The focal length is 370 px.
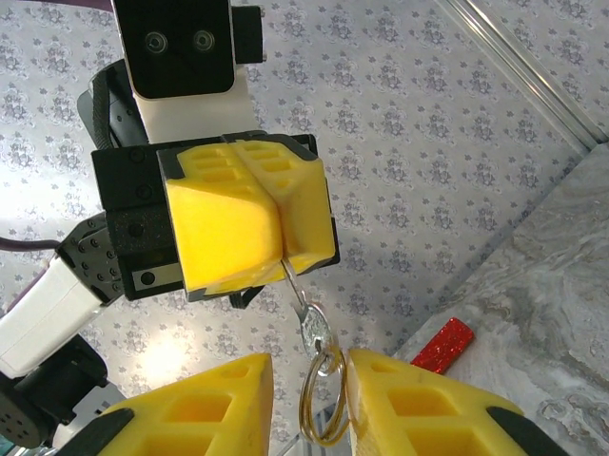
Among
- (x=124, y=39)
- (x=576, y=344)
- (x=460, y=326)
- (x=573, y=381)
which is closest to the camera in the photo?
(x=124, y=39)

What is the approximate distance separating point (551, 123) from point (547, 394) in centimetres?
54.6

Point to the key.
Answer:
(314, 328)

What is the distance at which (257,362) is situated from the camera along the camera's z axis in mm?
83

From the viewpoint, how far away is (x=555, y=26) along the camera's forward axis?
645 millimetres

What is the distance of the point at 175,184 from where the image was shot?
10.5cm

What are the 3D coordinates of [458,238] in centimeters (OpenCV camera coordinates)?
(29.4, 2.0, 71.6)

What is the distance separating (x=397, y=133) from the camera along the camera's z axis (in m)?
0.70

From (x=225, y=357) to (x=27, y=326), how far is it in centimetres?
40.9

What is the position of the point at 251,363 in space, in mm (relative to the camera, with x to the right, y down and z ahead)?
(-12, 30, 83)

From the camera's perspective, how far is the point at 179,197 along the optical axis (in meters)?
0.10

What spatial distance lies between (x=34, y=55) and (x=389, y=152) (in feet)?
2.18

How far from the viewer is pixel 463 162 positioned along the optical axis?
2.314ft

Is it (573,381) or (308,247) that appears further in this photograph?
(573,381)

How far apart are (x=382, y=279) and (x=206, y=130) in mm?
595

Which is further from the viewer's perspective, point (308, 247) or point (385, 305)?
point (385, 305)

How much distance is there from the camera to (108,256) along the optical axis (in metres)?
0.26

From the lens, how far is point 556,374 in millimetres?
383
